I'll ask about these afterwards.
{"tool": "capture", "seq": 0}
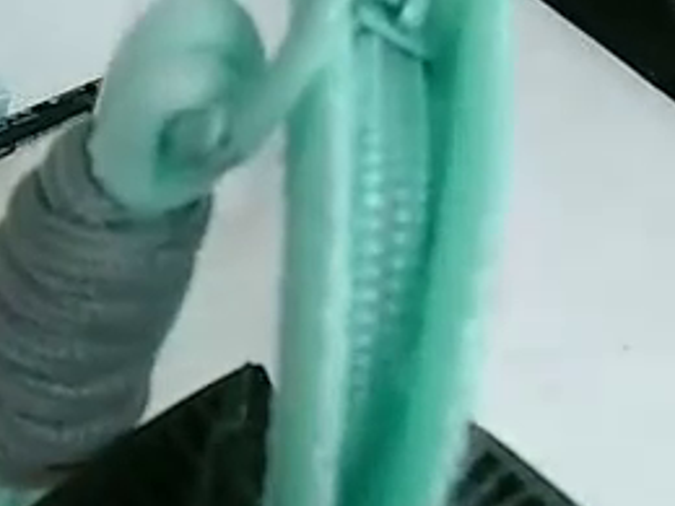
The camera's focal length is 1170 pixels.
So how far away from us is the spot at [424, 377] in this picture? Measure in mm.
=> The depth is 105 millimeters.
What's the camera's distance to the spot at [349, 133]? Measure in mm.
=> Maybe 97 millimeters.
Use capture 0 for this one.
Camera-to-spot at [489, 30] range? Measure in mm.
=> Approximately 103 millimeters.
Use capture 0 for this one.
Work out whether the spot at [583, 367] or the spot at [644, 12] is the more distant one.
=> My answer is the spot at [644, 12].
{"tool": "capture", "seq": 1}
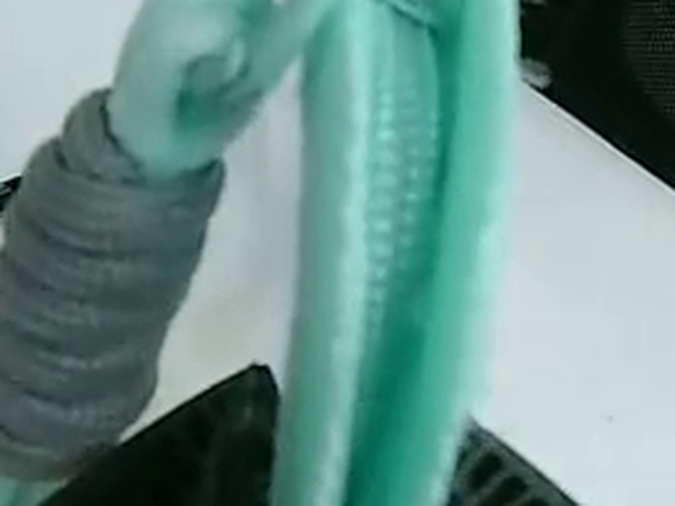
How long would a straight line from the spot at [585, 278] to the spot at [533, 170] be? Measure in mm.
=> Approximately 44 millimeters.
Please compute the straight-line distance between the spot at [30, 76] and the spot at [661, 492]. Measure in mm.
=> Estimated: 208 millimeters.
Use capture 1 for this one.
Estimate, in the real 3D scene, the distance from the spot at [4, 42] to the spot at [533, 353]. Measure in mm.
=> I get 175 millimeters.
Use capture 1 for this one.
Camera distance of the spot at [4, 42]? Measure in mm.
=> It's roughly 340 millimeters from the lens.
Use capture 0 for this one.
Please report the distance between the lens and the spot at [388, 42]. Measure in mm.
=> Approximately 102 millimeters.
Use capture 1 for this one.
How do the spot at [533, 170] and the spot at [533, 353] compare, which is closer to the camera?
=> The spot at [533, 353] is nearer the lens.
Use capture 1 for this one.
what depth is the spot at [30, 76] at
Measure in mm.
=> About 334 millimeters.
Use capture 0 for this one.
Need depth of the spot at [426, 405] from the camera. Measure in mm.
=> 105 millimeters.
